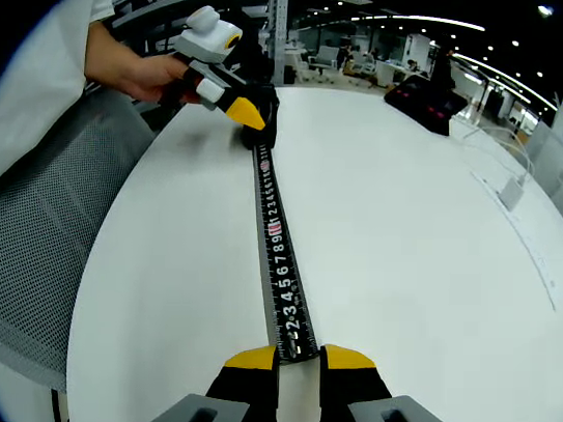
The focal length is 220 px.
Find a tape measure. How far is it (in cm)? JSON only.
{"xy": [293, 331], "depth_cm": 12.1}
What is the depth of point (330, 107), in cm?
43.7
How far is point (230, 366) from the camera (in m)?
0.08
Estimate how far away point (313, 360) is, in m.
0.12
